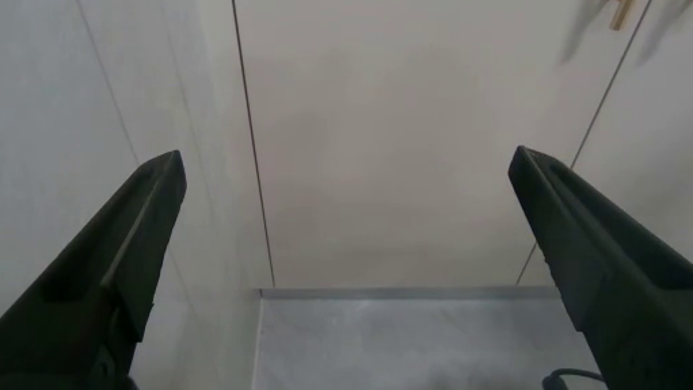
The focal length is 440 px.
Measure the straight-line distance from the surface at <486, 252> to the surface at <468, 138>.
24.0 centimeters
Which is the far one, the surface at <468, 138> or the surface at <486, 252>?
The surface at <486, 252>
Please give distance of the surface at <521, 69> from the surface at <539, 266>.
38.5 centimeters
Would you say the surface at <521, 69> or the surface at <456, 377> is farther from the camera?
The surface at <456, 377>
quick q: the surface at <52, 138> under 50 centimeters from the cam? True or false?
True
What is the distance between the surface at <349, 278> and the surface at <52, 138>, measured point to point?
58.4 centimeters
